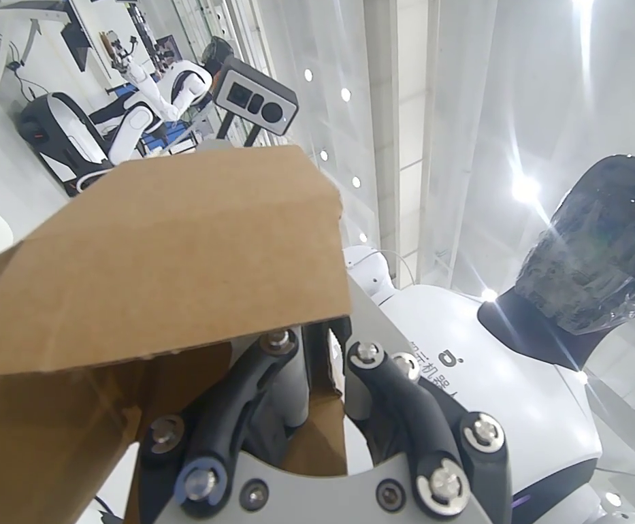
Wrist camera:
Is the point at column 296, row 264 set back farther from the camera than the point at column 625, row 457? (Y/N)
N

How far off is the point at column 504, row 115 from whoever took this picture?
about 4.4 metres

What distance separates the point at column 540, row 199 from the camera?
about 4.5 metres

